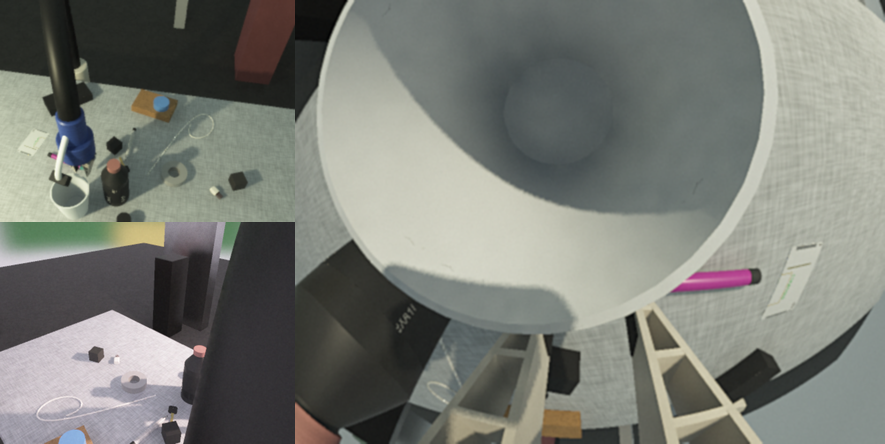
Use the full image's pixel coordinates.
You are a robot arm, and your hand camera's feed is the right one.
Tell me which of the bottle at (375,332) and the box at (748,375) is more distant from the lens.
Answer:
box
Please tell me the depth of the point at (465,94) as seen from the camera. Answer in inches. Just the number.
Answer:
2.8
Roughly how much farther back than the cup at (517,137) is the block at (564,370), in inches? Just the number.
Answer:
2.0
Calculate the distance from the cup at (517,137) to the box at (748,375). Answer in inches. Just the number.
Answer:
12.9
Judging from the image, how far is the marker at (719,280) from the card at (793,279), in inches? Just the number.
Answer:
4.3
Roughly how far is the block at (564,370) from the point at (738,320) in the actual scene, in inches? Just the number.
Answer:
6.5
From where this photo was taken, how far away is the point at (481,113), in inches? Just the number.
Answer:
3.4
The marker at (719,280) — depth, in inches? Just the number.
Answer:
5.5
